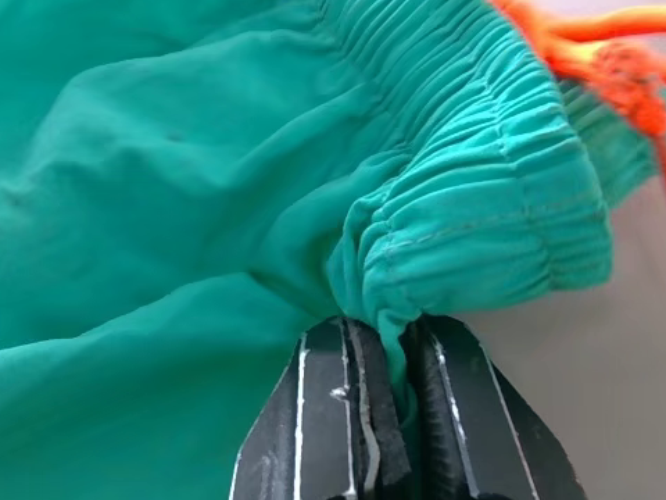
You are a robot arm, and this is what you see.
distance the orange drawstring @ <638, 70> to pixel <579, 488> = 6.6 centimetres
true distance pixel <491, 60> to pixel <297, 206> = 4.3 centimetres
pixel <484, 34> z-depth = 10.0 centimetres
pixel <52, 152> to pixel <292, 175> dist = 4.9 centimetres
